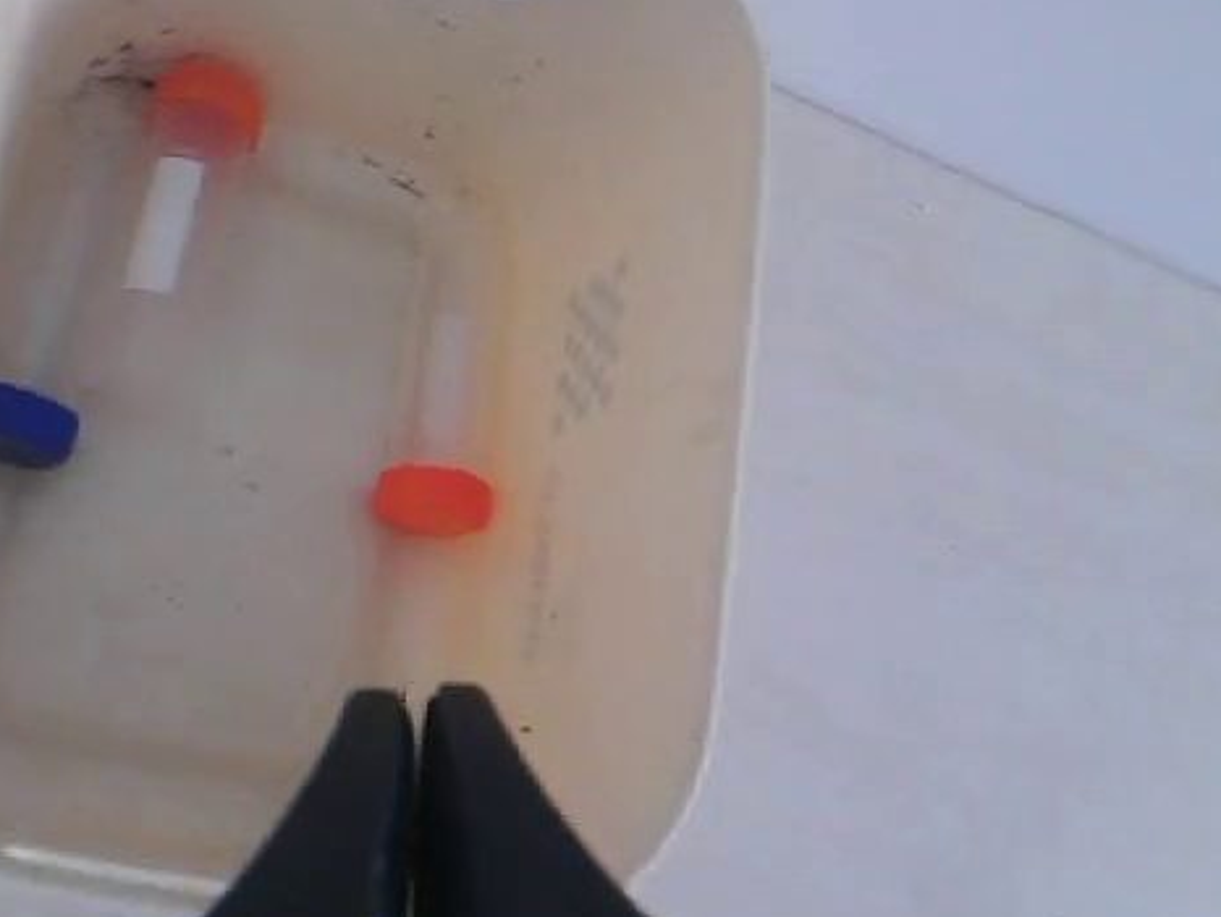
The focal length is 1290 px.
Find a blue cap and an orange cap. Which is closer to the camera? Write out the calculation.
Blue cap: at (11, 420), depth ≈ 33.9 cm
Orange cap: at (431, 496), depth ≈ 37.6 cm
Compare the depths: 33.9 < 37.6
Closer to the camera: blue cap
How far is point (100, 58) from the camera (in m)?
0.380
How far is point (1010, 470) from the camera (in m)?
0.492
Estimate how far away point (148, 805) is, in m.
0.351
